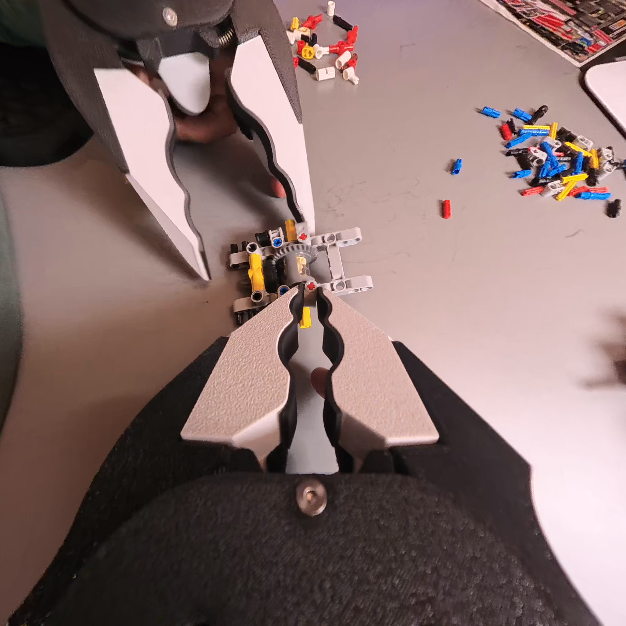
Question: Please estimate how far the pale grey table at 423,305 lies from the loose red pin at 446,208. In cm, please. Return JSON.
Answer: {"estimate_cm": 8.1}

Question: How far does the camera sit from the point at 220,580 in cm? Return JSON.
Answer: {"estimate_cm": 4.0}

Question: Camera-to-pale grey table at 423,305 range in cm? Return JSON.
Answer: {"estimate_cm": 17.8}

Question: How far does the camera sit from the point at 241,611 in cm? Return JSON.
Answer: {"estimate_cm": 3.8}

Question: Is the loose red pin at 446,208 nearer to the point the photo was taken from than the point at 217,478? Return JSON.
Answer: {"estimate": false}

